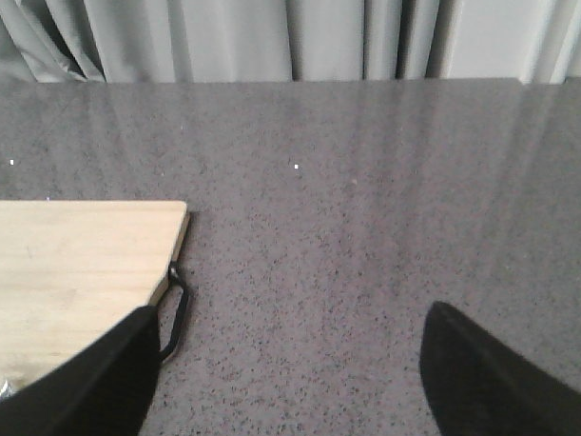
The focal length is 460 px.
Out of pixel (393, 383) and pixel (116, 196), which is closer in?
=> Pixel (393, 383).
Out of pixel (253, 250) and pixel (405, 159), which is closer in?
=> Pixel (253, 250).
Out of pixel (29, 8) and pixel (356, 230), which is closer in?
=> Pixel (356, 230).
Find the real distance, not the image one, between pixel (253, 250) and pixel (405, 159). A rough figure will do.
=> 23 centimeters.
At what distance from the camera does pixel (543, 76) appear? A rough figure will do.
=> 70 centimeters.
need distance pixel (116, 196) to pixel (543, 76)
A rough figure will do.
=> 63 centimeters.
